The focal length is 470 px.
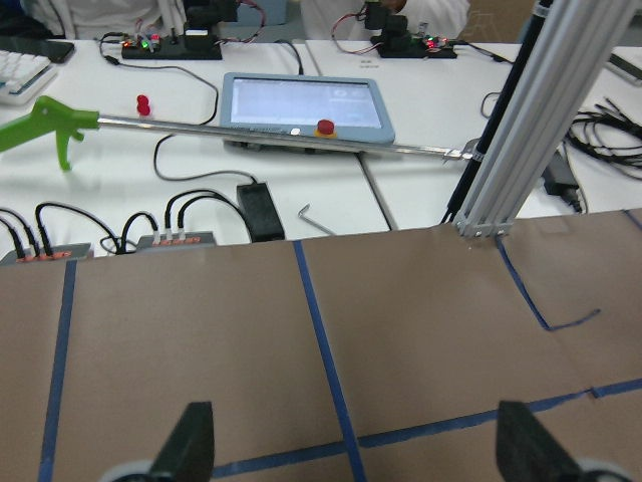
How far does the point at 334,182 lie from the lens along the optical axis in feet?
2.42

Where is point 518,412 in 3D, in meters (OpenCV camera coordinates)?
(0.056, 0.049, 0.134)

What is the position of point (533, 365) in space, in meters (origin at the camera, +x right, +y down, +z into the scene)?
(0.213, 0.124, 0.473)

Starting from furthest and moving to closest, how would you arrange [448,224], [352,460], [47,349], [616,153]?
[616,153] → [448,224] → [47,349] → [352,460]

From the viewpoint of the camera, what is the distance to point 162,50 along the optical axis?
0.94 meters

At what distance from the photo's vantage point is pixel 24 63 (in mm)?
807

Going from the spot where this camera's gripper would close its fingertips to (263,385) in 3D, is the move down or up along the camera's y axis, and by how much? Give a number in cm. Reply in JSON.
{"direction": "down", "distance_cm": 7.2}

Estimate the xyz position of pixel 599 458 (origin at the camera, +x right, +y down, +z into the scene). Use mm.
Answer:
(248, 194, 417)

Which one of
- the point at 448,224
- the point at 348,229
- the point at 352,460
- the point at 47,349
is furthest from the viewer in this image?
the point at 348,229

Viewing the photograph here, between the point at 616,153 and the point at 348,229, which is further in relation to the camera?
the point at 616,153

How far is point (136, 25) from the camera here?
1.13 metres

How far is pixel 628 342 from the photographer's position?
19.96 inches

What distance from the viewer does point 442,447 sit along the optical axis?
406 millimetres

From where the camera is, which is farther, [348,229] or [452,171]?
[452,171]

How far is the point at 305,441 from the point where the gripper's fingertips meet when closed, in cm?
26.0

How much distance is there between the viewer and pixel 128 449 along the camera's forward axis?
373mm

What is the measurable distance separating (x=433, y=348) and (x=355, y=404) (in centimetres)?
10.4

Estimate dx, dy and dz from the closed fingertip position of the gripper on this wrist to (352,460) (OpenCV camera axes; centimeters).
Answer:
(1.2, 12.4, 22.9)

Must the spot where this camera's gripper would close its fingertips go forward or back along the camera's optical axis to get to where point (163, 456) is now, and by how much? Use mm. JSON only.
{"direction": "back", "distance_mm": 48}

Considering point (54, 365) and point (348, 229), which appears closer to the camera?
point (54, 365)

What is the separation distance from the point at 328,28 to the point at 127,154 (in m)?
0.71

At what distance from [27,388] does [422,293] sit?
387 millimetres

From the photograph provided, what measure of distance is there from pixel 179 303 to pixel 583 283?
0.47 metres

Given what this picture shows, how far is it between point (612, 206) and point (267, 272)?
2.076 feet

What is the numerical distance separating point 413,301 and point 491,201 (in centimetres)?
14.8

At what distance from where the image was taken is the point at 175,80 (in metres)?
0.88

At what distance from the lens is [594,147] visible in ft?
2.95
